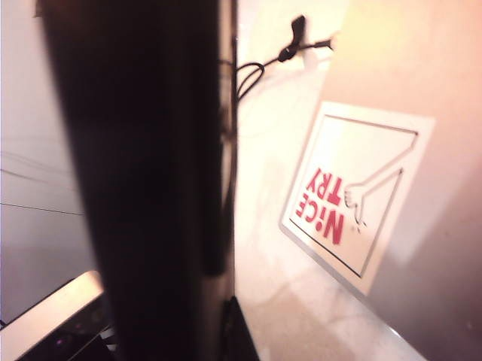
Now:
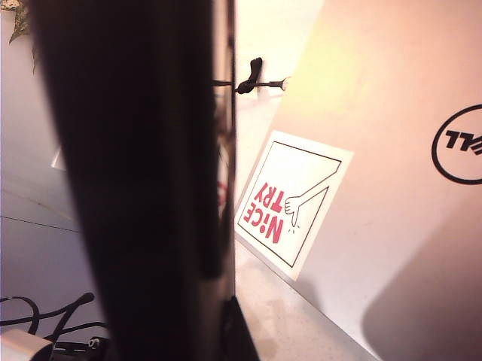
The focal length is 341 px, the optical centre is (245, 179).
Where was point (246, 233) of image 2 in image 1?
[300, 231]
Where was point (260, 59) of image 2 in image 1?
[302, 17]
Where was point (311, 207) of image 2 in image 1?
[380, 198]
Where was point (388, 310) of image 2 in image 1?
out of view
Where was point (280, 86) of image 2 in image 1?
[328, 45]
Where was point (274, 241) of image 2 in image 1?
[335, 242]
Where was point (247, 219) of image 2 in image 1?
[300, 214]
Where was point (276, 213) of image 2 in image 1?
[335, 207]
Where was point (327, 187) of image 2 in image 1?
[401, 169]
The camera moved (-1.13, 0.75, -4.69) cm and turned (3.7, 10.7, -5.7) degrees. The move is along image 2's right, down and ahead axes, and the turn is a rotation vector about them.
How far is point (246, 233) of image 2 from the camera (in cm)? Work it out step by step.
In image 1: (300, 231)
Lens distortion: small
Corrected for the turn = (300, 231) rotated by (-3.7, -10.7, 5.7) degrees = (230, 255)
Parallax in y = 255 - 233 = 22 px
Pixels from centre = 255 - 179 = 76 px
Depth = (focal length * move down - pixels from centre * move ahead) / parallax = (341 * 0.75 - 76 * (-4.69)) / 22 = (255.75 - (-356.44)) / 22 = 612.19 / 22 = 27.8 cm
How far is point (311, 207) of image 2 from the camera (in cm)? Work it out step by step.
In image 1: (380, 198)
Lens distortion: small
Corrected for the turn = (380, 198) rotated by (-3.7, -10.7, 5.7) degrees = (308, 228)
Parallax in y = 228 - 207 = 21 px
Pixels from centre = 228 - 179 = 49 px
Depth = (focal length * move down - pixels from centre * move ahead) / parallax = (341 * 0.75 - 49 * (-4.69)) / 21 = (255.75 - (-229.81)) / 21 = 485.56 / 21 = 23.1 cm
